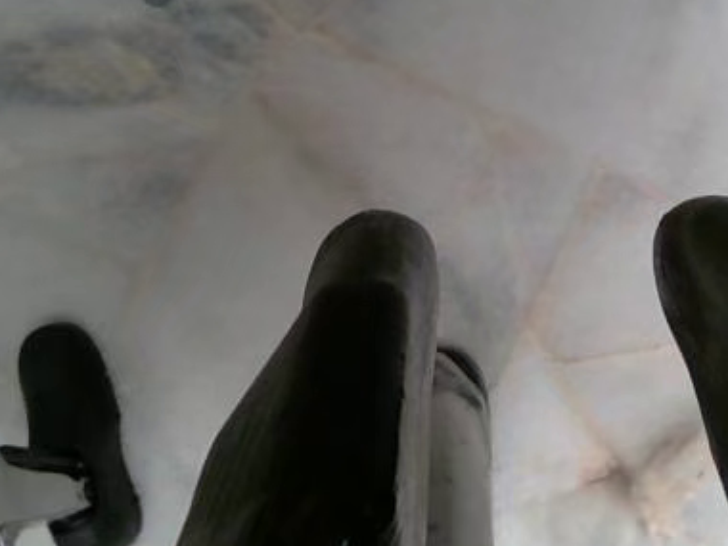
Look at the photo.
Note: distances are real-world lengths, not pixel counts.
What's the straight distance from point (594, 39) over to point (217, 253)?
Answer:
0.365 m.
What's the straight distance from point (71, 355) over to point (504, 284)?
Answer:
0.366 m.
What's the straight distance from point (276, 0) over to point (14, 386)?
Answer:
0.399 m.
How far does point (504, 284) lie from the point of view of this shot?
Answer:
0.626 m.
